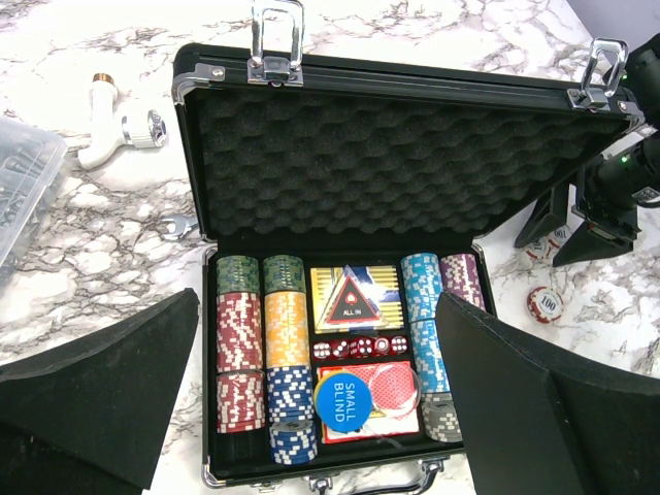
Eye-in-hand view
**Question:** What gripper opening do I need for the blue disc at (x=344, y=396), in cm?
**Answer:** 5.0

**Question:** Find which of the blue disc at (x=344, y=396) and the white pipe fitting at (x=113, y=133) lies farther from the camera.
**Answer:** white pipe fitting

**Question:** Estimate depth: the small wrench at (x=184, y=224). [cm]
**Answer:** 41.9

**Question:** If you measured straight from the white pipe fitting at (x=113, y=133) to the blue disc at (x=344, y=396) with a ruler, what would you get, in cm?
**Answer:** 35.1

